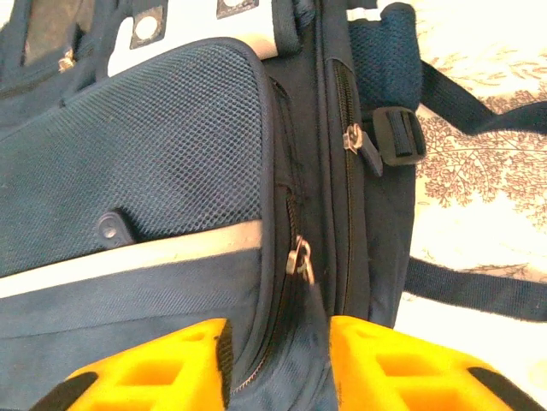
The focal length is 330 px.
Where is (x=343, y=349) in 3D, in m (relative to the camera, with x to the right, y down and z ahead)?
(0.015, 0.032, 0.073)

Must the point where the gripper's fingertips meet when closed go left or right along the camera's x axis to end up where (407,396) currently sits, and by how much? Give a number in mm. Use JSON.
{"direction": "right", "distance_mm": 22}

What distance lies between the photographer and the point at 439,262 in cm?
22.6

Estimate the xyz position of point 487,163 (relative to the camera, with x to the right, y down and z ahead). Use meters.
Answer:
(0.148, -0.029, 0.230)

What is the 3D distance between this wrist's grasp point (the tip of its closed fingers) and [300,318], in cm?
2.9

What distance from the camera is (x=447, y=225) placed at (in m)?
0.229

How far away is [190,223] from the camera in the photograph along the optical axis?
5.02 inches

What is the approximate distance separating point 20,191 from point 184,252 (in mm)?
120

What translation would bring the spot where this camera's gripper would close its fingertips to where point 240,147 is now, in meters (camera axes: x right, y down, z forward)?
(-0.015, -0.057, 0.033)

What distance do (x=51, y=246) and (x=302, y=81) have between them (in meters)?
0.146

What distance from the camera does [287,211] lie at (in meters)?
0.122

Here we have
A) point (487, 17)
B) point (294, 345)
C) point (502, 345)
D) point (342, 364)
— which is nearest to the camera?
point (342, 364)

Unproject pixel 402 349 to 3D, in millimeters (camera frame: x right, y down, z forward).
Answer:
(27, 31, 71)

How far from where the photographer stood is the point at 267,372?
0.124 metres

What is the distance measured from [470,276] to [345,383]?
18.8 cm

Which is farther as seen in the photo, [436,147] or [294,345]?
[436,147]

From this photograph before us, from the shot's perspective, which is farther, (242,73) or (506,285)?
(506,285)

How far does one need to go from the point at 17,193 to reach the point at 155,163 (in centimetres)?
9.9

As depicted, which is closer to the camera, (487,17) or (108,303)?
(108,303)

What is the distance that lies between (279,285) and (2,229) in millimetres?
162

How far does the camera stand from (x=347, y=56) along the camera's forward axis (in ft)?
0.583

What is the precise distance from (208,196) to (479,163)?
200mm

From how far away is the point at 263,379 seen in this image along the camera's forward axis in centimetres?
12.5

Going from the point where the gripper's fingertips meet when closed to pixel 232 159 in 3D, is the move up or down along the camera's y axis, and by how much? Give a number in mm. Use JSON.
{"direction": "up", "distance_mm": 53}

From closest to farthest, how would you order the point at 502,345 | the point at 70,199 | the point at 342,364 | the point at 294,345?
the point at 342,364
the point at 294,345
the point at 70,199
the point at 502,345

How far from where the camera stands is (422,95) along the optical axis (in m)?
0.245

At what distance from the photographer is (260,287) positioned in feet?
0.377
